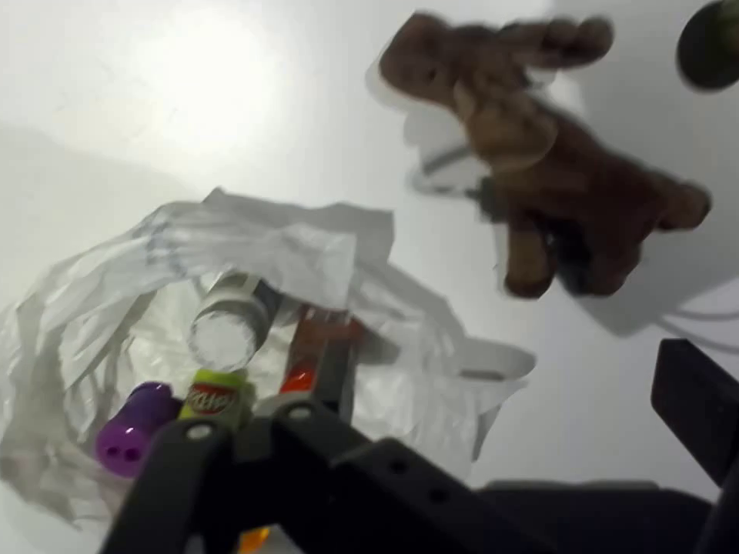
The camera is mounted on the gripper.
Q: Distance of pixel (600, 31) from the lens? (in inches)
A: 11.7 in
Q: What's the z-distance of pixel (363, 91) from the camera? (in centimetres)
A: 36.8 cm
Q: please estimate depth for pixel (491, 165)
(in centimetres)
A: 30.3 cm
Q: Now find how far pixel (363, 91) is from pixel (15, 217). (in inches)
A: 10.0 in
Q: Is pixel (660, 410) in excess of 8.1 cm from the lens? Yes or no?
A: yes
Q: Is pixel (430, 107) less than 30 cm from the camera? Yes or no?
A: no
